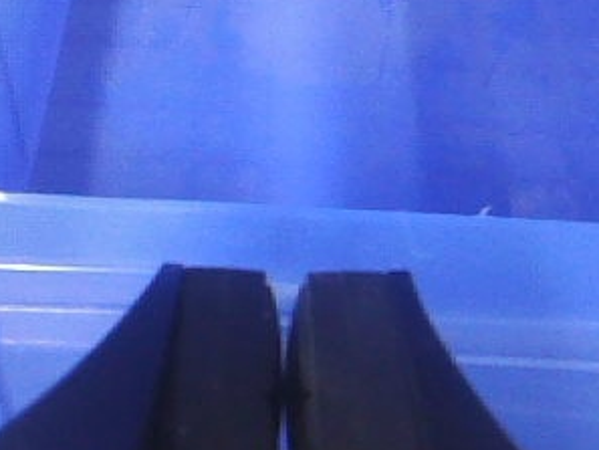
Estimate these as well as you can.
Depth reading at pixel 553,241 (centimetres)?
19
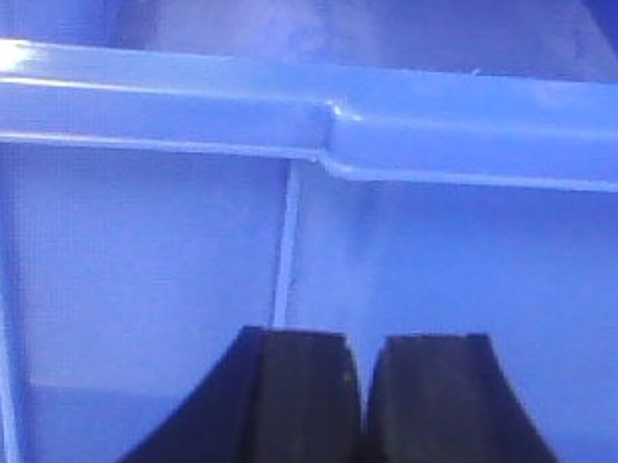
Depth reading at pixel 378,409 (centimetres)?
10
